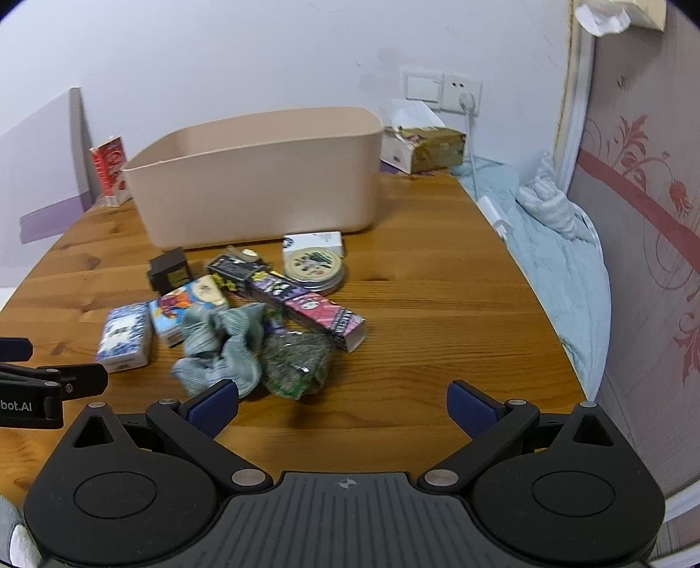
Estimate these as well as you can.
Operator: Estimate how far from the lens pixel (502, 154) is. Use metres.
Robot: 0.65
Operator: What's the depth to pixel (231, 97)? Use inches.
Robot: 22
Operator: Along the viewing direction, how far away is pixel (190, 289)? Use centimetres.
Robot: 27
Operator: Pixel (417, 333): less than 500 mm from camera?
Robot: Yes
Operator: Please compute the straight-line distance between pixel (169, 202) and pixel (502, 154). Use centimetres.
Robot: 71
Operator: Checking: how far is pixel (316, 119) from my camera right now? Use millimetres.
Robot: 422
